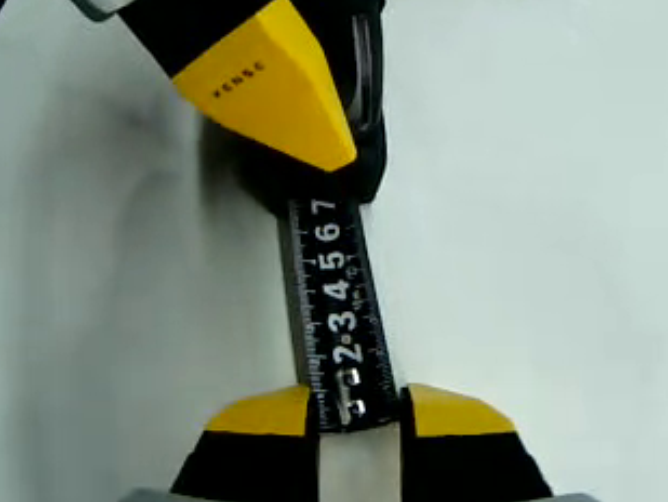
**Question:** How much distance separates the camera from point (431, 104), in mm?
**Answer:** 184 mm

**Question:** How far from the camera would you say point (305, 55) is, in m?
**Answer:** 0.098 m

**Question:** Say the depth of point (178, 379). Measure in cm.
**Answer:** 13.7 cm

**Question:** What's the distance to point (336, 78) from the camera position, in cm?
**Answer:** 11.8 cm

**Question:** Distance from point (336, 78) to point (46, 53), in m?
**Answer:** 0.204 m

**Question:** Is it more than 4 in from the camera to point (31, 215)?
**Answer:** yes

